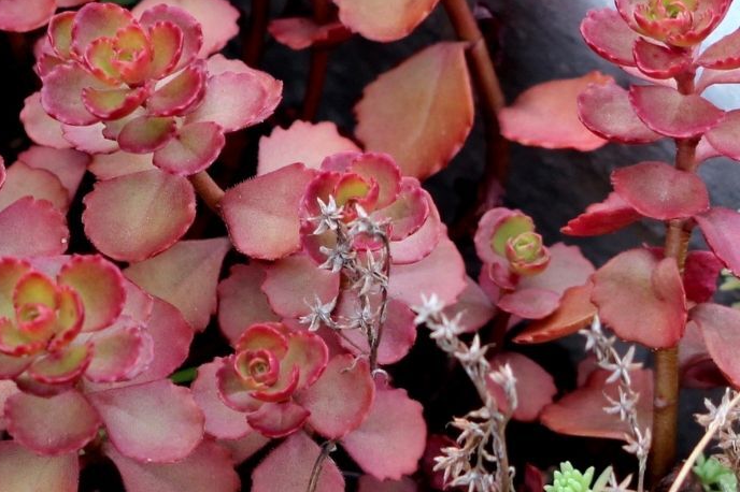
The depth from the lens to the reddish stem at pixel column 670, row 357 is 13.9 in.
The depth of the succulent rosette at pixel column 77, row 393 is 13.1 in.
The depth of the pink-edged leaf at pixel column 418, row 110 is 15.0 in.
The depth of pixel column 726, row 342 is 13.7 in.
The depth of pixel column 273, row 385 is 13.1 in.
